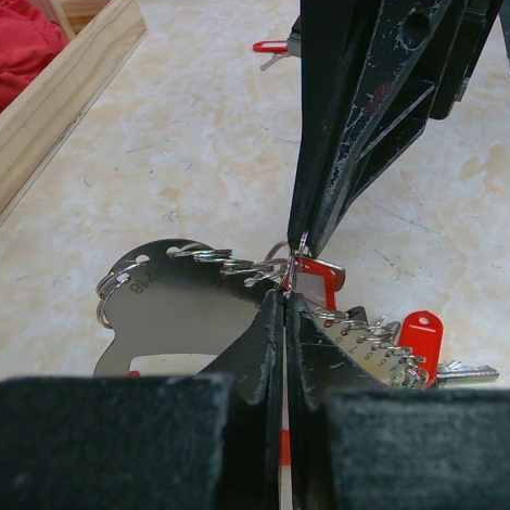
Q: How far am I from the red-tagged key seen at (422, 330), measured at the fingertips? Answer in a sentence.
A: The Euclidean distance from the gripper fingertips to the red-tagged key seen at (422, 330) is 120 millimetres.
